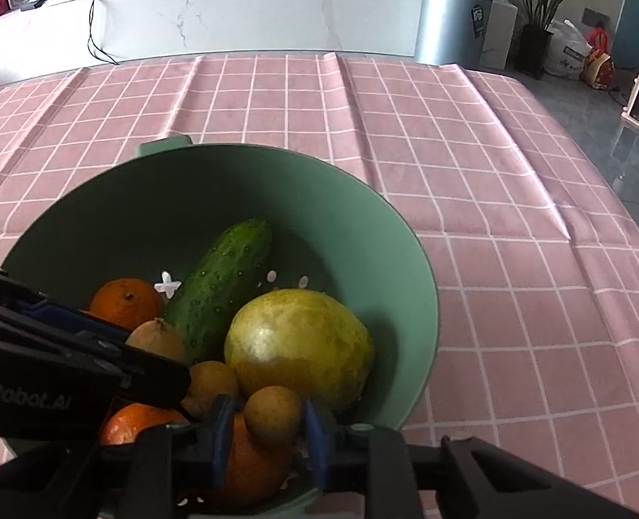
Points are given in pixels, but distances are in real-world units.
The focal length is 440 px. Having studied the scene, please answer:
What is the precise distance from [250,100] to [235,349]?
0.334m

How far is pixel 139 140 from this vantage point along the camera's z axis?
0.391m

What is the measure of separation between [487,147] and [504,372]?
0.842 feet

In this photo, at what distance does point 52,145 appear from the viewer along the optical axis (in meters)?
0.388

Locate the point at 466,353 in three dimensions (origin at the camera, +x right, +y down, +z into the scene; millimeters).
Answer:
(89, 54, 253)

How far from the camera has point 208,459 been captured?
0.084m

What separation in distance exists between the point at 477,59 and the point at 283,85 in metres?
1.270

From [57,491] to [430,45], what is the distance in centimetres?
167.1

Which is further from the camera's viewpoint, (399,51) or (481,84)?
(399,51)

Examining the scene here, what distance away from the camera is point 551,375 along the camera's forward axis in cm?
24.4

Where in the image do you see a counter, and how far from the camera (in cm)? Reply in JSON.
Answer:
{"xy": [253, 12], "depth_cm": 149.1}

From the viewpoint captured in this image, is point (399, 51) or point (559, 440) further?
point (399, 51)

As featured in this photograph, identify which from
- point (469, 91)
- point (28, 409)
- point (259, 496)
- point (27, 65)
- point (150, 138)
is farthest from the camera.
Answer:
point (27, 65)

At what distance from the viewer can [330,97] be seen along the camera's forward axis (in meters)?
0.460

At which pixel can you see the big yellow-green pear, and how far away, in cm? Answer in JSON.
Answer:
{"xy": [298, 348], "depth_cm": 18.0}

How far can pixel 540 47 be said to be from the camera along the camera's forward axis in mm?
1639

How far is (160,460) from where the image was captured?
73 millimetres

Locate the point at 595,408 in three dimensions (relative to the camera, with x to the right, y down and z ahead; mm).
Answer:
(176, 86, 228)

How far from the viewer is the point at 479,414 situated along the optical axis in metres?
0.225

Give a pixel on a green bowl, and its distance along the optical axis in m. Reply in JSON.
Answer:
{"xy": [420, 315], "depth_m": 0.182}
